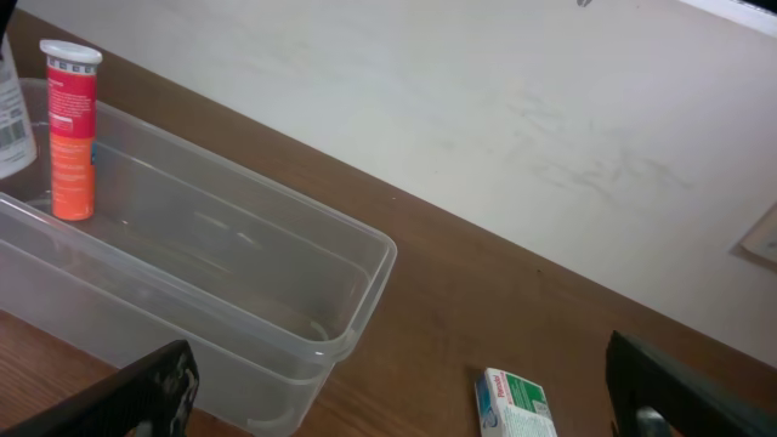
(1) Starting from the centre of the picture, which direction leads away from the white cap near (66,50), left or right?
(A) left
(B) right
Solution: (B) right
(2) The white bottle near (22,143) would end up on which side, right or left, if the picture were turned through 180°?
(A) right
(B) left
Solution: (A) right
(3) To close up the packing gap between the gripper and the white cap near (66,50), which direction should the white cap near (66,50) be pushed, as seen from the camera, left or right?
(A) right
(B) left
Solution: (A) right
